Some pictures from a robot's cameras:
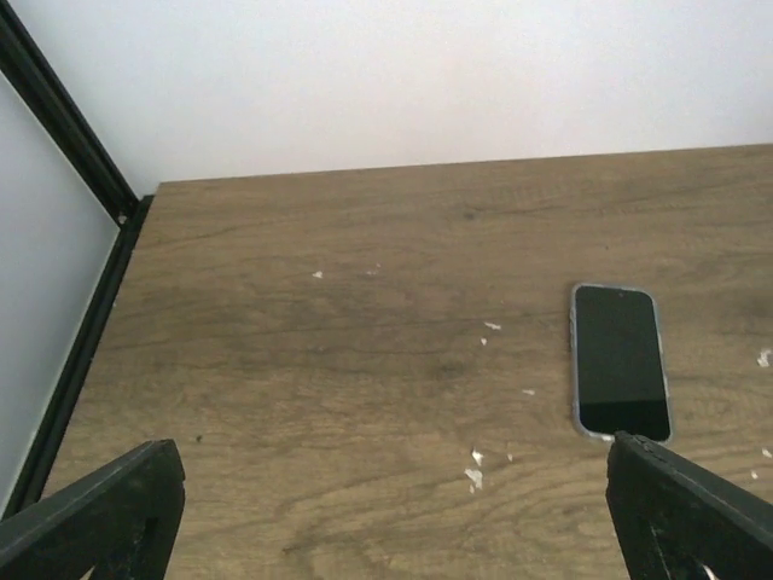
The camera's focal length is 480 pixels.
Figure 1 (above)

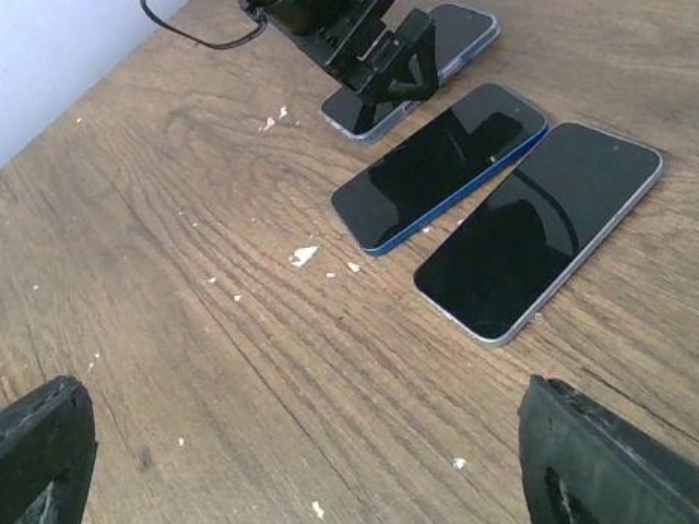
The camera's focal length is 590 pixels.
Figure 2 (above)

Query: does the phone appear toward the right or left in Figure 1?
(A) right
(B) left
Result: (A) right
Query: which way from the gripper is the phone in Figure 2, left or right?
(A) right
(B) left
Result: (A) right
